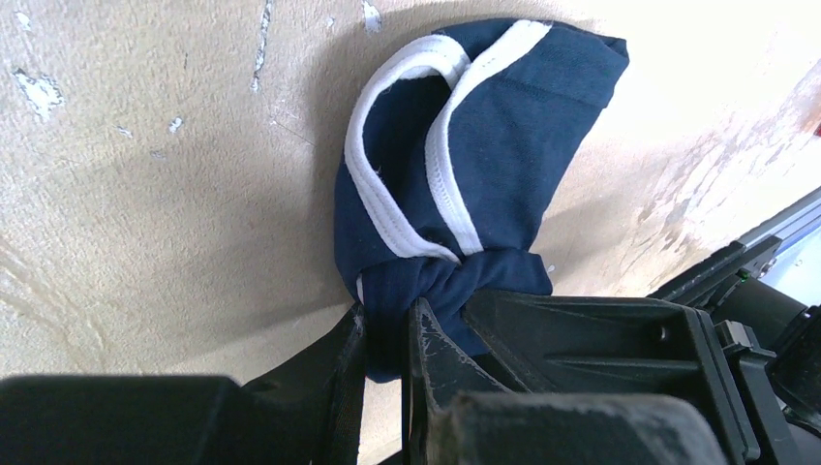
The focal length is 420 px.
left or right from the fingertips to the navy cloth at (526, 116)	right
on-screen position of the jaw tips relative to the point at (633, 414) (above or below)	above
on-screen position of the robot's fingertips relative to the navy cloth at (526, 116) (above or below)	below
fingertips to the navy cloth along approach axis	4 centimeters
